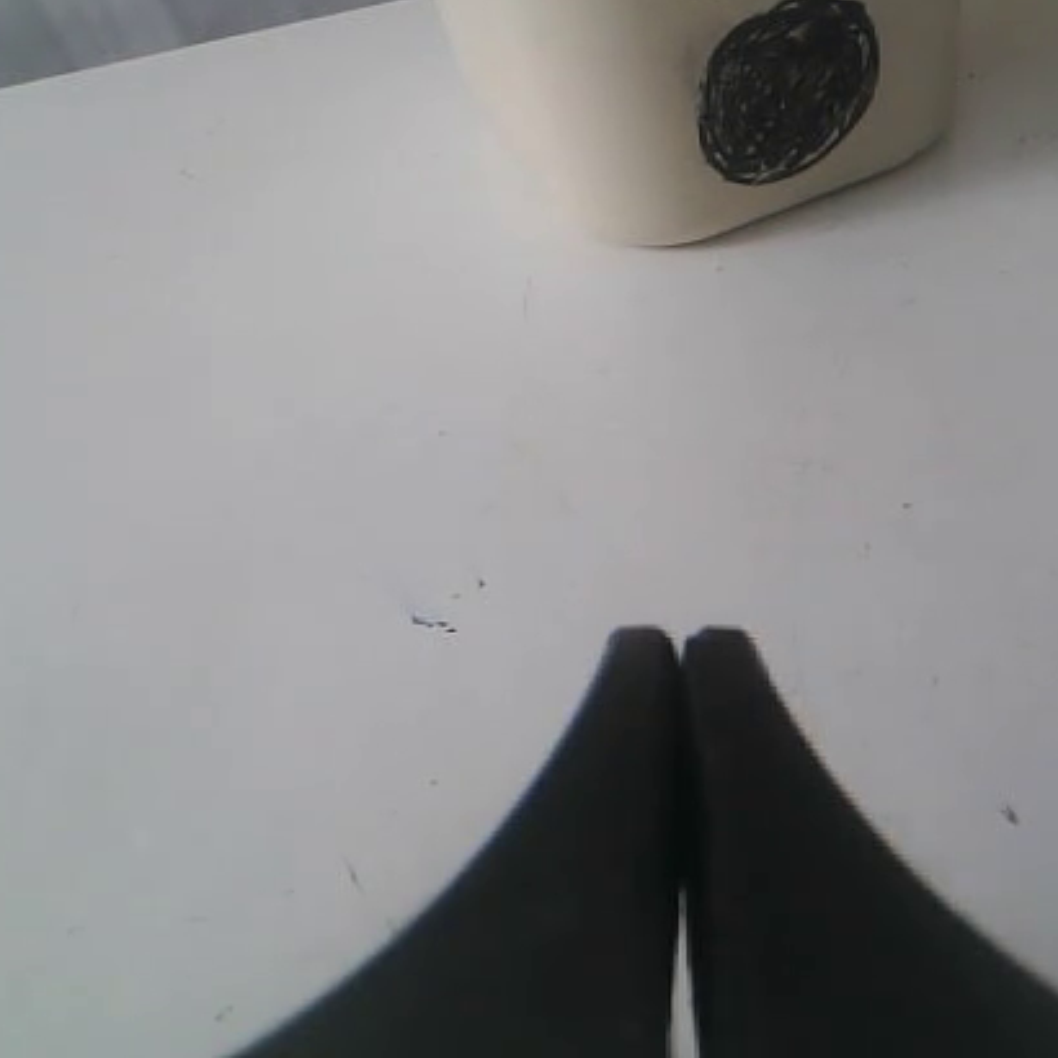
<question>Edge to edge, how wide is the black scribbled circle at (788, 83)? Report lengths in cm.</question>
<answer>7 cm.</answer>
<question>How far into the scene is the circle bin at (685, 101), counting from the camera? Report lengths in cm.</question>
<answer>42 cm.</answer>
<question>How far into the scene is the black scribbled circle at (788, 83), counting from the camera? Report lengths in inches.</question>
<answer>17 in.</answer>
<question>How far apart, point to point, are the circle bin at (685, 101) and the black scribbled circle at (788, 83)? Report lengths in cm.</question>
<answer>4 cm.</answer>
